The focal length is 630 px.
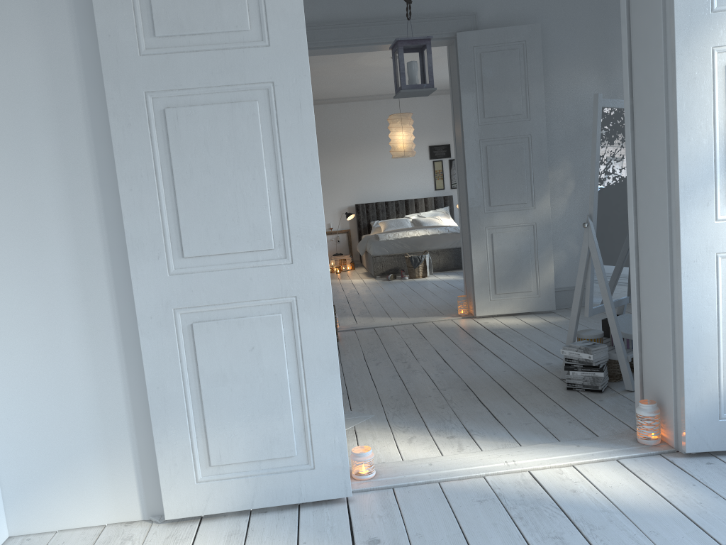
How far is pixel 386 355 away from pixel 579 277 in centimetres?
155

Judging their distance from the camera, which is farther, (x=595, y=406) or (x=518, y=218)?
(x=518, y=218)

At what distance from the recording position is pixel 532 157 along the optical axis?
5152 millimetres

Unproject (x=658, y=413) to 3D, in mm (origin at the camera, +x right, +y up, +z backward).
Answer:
(1163, -509, -2476)

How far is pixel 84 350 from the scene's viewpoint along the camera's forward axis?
220cm

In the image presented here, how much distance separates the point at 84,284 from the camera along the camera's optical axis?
85.5 inches

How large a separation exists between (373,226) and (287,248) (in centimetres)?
834

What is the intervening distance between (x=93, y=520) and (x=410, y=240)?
6.81 metres

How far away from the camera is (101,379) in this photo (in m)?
2.22

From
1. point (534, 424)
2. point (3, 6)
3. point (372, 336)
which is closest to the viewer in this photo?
point (3, 6)

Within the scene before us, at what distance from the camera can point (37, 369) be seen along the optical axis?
7.20 feet

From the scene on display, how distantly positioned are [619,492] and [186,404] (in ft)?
5.02

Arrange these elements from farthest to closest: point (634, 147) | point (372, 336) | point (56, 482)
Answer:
point (372, 336)
point (634, 147)
point (56, 482)

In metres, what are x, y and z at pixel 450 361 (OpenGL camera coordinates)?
(0.57, -0.50, -4.07)

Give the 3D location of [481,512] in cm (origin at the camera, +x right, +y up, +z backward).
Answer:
(40, -77, -212)

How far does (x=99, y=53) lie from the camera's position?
209cm

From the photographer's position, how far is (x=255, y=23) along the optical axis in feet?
6.74

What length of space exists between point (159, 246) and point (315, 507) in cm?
107

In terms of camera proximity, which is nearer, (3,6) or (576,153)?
(3,6)

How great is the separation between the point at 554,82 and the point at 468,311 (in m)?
2.07

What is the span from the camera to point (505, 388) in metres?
3.40

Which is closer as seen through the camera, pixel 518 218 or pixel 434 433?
pixel 434 433

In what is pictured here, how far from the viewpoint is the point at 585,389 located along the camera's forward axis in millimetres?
3234
